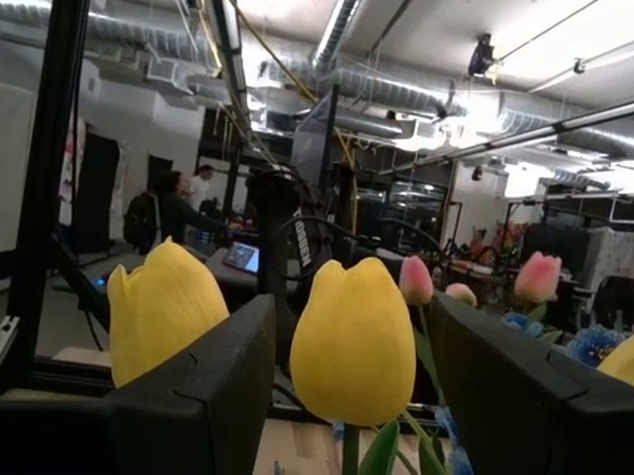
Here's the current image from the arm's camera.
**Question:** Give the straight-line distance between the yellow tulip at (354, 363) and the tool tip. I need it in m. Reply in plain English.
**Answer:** The distance separating the yellow tulip at (354, 363) from the fingertips is 0.015 meters.

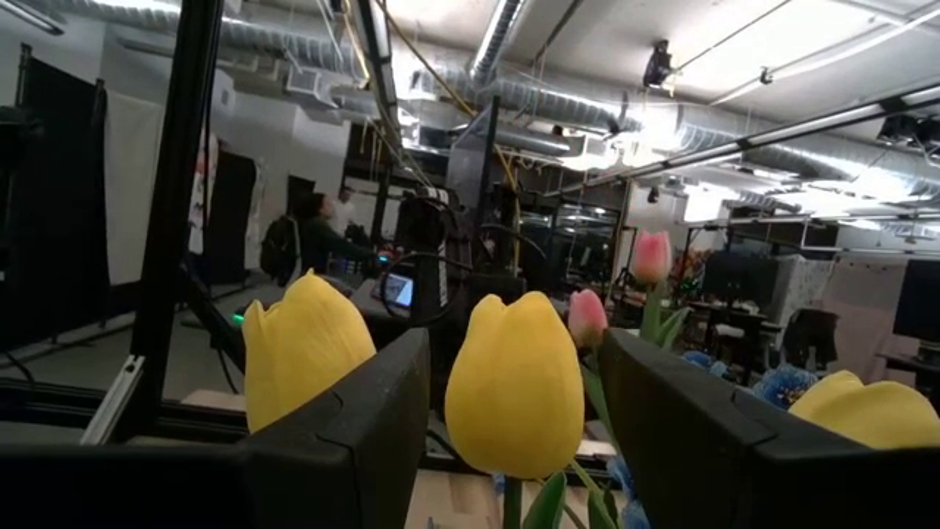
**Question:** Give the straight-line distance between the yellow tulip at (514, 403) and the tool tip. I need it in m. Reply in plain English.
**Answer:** The distance separating the yellow tulip at (514, 403) from the fingertips is 0.015 meters.

